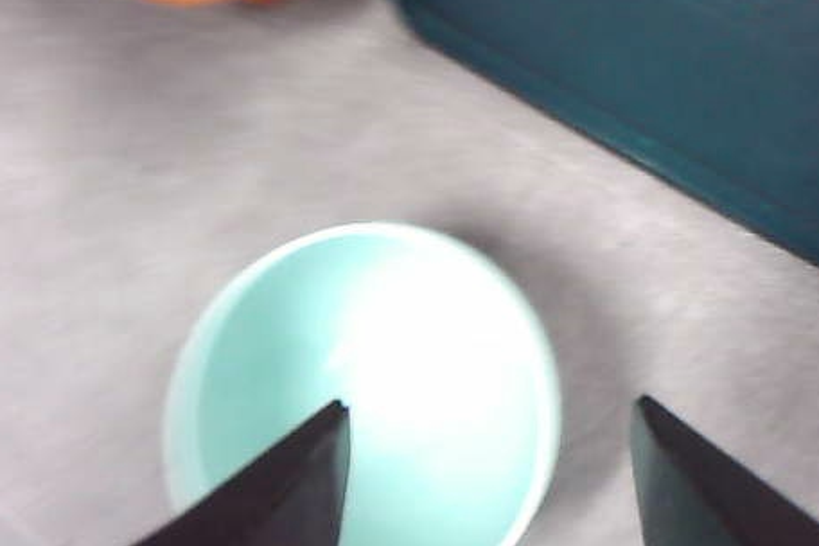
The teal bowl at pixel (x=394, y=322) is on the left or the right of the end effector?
Left.
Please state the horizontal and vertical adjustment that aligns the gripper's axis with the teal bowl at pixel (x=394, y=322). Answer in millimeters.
Left by 36 millimeters, down by 72 millimeters.
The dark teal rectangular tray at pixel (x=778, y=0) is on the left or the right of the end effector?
Right.
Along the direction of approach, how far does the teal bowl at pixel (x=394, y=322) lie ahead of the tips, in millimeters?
Approximately 171 millimeters.
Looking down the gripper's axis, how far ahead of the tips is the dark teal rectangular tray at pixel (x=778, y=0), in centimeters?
Approximately 21.4 centimeters.
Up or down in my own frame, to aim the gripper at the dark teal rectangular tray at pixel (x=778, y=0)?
Up.
